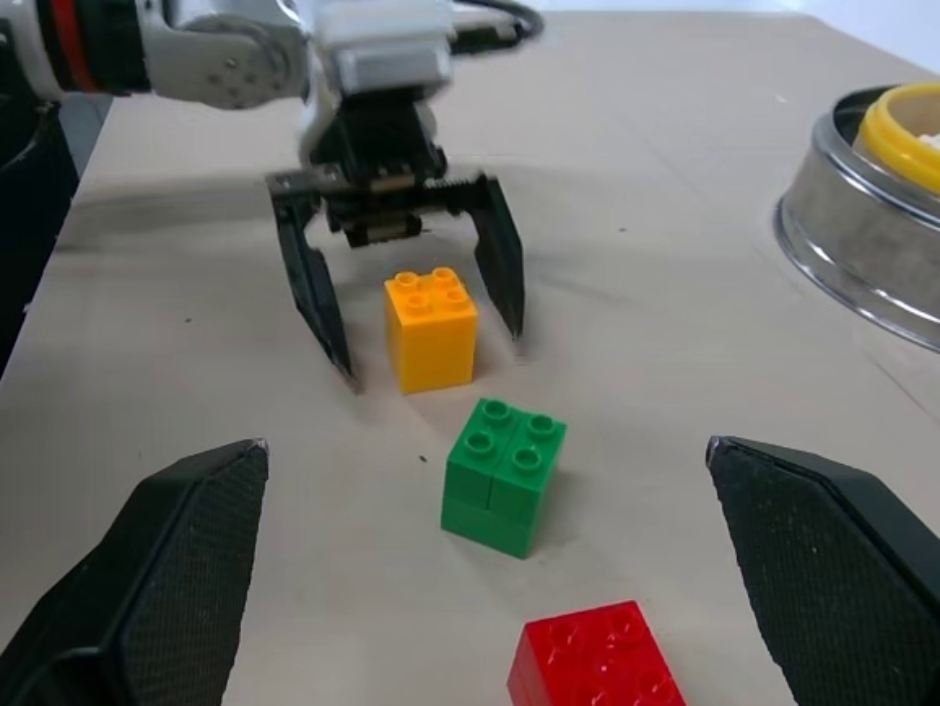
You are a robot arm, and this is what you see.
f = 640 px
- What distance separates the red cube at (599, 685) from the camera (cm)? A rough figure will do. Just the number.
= 15
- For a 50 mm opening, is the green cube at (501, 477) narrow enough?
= yes
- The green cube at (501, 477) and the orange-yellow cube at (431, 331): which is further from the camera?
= orange-yellow cube
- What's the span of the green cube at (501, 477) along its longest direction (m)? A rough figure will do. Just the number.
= 0.05
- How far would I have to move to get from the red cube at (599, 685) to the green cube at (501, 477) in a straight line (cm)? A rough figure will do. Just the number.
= 6
